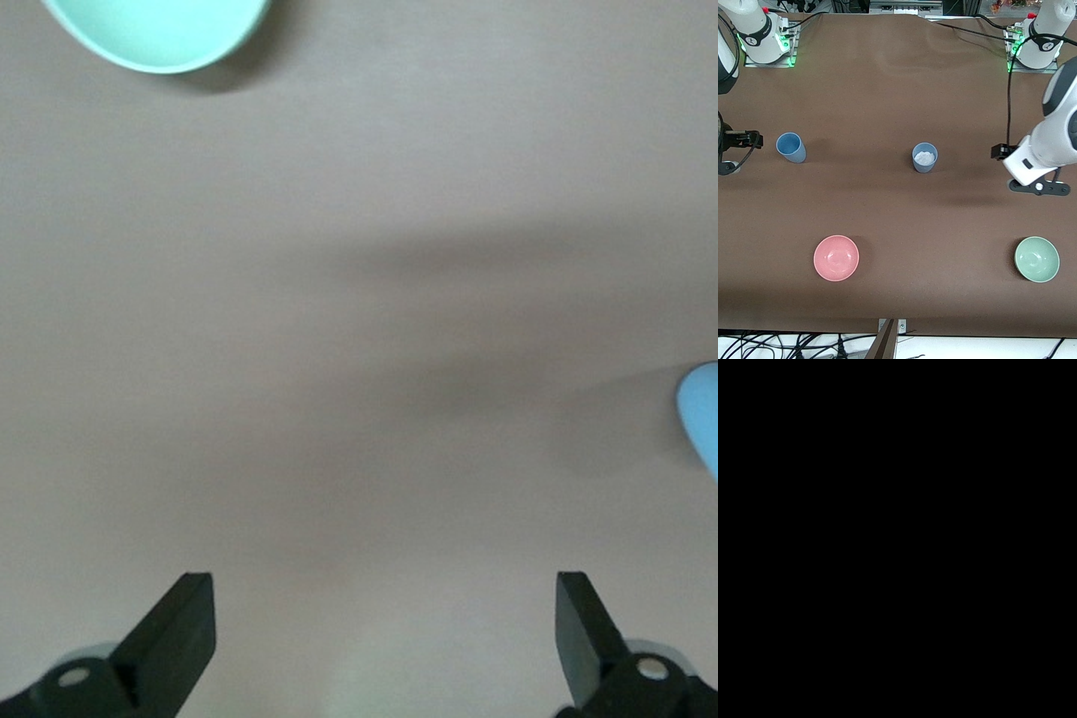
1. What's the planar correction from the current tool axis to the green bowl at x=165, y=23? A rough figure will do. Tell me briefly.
15 centimetres left and 25 centimetres up, roughly.
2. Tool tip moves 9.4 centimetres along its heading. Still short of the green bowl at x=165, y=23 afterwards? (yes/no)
Yes
